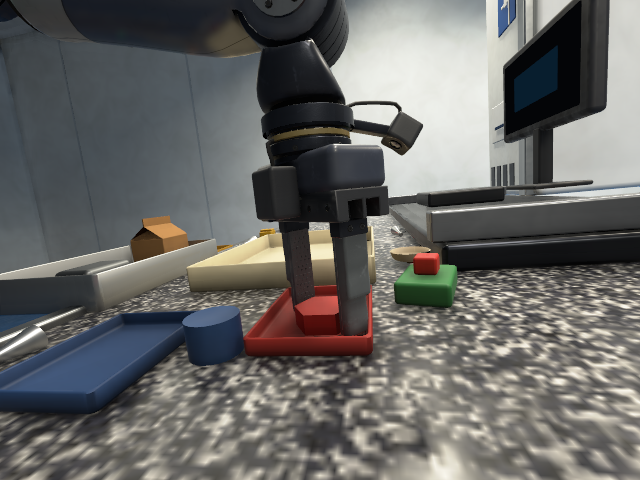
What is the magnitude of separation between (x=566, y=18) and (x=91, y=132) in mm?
6103

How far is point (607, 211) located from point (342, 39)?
1.140 feet

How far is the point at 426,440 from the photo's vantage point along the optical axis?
5.10 inches

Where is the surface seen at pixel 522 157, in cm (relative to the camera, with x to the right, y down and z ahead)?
(112.1, -45.7, 169.7)

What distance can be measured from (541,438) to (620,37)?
7.204 ft

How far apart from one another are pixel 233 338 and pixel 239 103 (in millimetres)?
4921

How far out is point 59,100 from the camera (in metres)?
4.995

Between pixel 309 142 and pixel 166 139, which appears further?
pixel 166 139

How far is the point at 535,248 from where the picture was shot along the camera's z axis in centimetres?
34.8

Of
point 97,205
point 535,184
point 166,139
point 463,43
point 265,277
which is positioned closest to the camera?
point 265,277

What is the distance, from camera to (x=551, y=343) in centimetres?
19.4

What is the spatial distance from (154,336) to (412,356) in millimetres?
210

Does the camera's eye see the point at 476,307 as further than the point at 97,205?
No

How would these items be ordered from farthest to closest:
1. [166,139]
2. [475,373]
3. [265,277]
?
[166,139] → [265,277] → [475,373]

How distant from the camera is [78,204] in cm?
523.4

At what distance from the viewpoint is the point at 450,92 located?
405.4cm

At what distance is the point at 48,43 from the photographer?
4.875m

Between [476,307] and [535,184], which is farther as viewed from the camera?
[535,184]

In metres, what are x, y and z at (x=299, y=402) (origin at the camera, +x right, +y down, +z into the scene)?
(-0.011, 0.086, 0.162)

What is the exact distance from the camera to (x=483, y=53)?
3.925 meters

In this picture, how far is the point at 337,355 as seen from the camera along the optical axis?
0.203 meters

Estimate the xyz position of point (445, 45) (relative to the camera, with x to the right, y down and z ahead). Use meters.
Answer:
(1.631, -2.527, 3.980)

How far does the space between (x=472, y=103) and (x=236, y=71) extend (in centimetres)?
331.9
